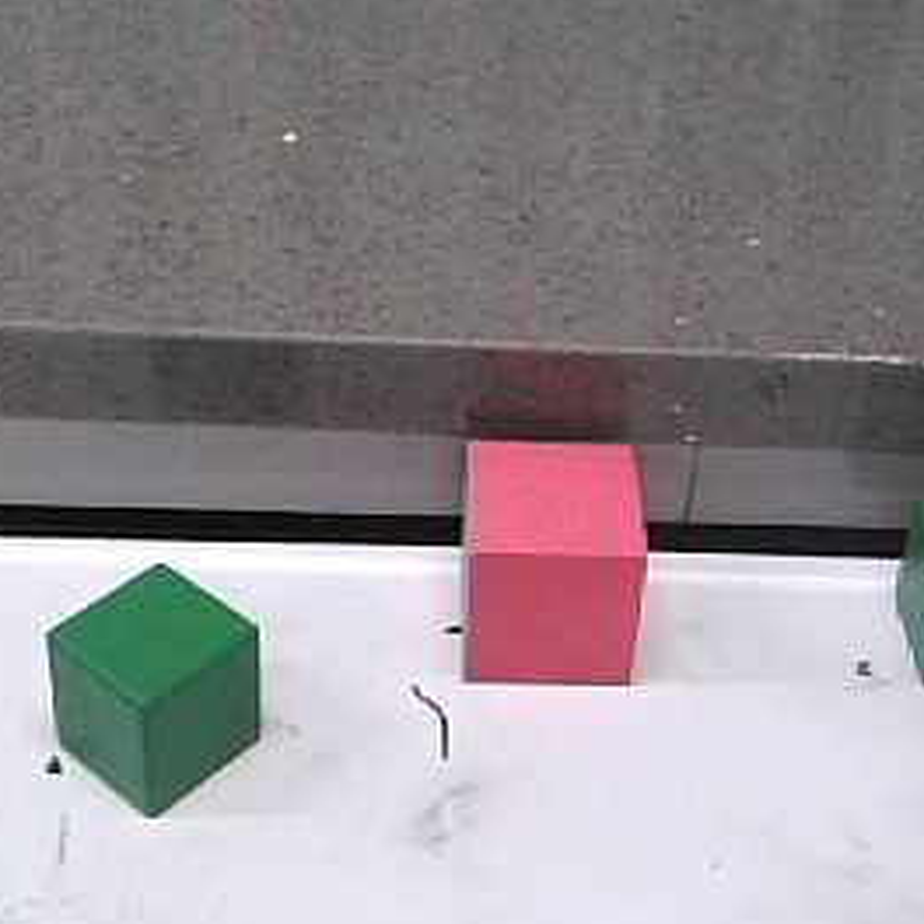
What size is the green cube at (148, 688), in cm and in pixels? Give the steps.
True size: about 7.2 cm
Endpoints: (67, 750), (243, 618)
Size in pixels = sqrt((243 - 67)^2 + (750 - 618)^2) = 220 px
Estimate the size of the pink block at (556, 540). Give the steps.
True size: about 8.1 cm
Endpoints: (556, 446), (556, 680)
Size in pixels = 680 - 446 = 234 px
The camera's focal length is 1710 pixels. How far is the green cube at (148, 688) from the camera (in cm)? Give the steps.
Depth = focal length * true size / size in pixels = 1710 * 7.2 / 220 = 56.0 cm
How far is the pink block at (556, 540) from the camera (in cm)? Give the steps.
Depth = focal length * true size / size in pixels = 1710 * 8.1 / 234 = 59.2 cm
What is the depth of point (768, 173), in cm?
71.9
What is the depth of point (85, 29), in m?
0.80
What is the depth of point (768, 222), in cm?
68.5
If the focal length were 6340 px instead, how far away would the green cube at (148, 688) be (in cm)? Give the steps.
Depth = focal length * true size / size in pixels = 6340 * 7.2 / 220 = 207.5 cm
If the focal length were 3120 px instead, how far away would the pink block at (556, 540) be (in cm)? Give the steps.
Depth = focal length * true size / size in pixels = 3120 * 8.1 / 234 = 108.0 cm
